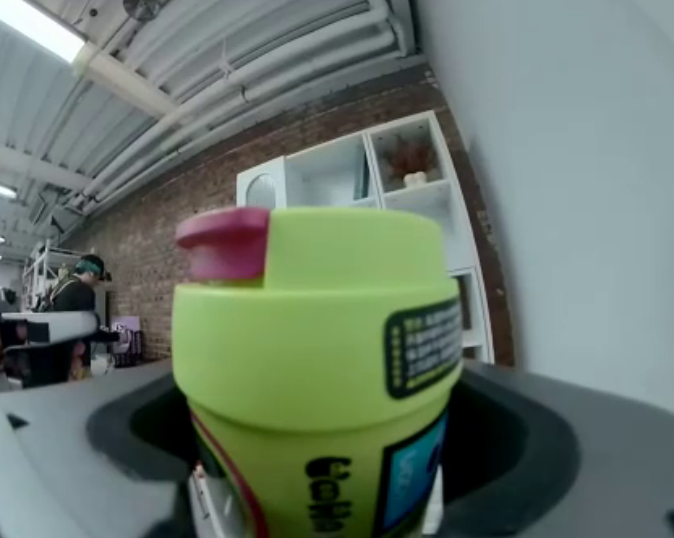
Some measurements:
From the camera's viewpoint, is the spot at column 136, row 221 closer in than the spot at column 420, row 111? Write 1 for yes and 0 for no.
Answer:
0
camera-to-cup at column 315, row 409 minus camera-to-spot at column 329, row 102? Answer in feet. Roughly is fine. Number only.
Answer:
-5
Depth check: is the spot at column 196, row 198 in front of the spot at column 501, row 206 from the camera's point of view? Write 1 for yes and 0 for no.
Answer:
0
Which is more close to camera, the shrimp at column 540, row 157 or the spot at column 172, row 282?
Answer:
not in this picture
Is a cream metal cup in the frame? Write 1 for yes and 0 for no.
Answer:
0
